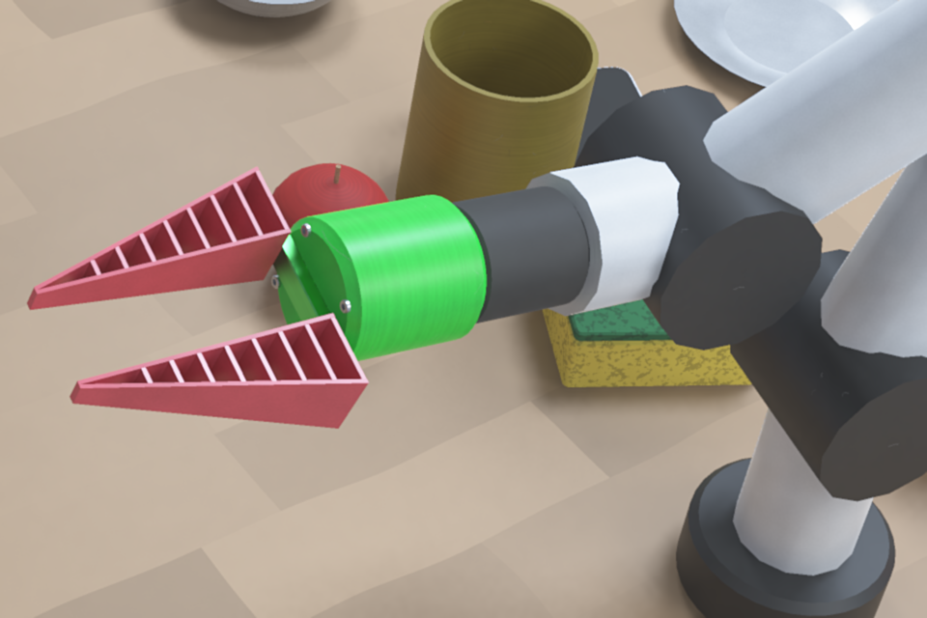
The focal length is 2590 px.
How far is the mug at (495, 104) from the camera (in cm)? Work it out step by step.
True size: about 8.6 cm
Edges: (413, 90), (584, 120)
Apparent size = sqrt((584 - 413)^2 + (120 - 90)^2) = 174 px
Depth = focal length * true size / apparent size = 2590 * 8.6 / 174 = 128.0 cm
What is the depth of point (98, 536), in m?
1.150
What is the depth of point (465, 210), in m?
0.969
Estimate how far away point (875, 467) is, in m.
1.088
